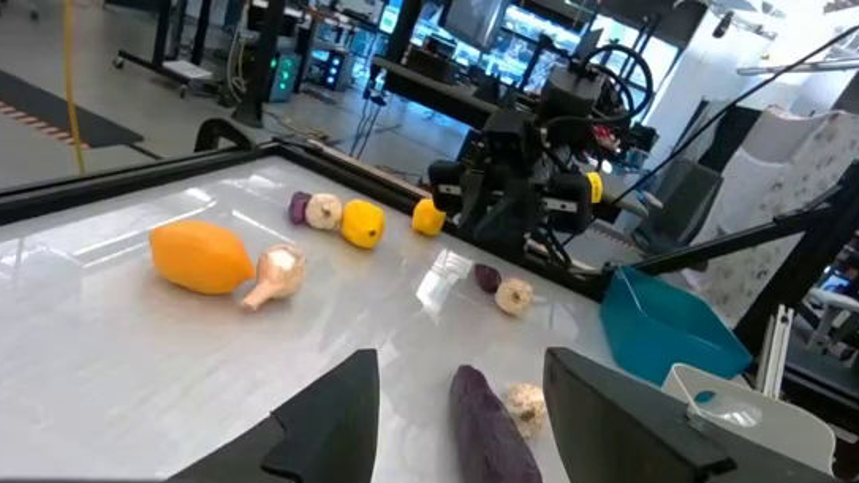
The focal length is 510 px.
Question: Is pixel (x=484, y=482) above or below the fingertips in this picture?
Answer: below

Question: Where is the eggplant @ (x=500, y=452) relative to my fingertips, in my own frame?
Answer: 4.0 cm to the right; 13.3 cm down; 15.0 cm forward

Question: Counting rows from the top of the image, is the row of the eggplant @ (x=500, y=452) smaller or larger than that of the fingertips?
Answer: larger

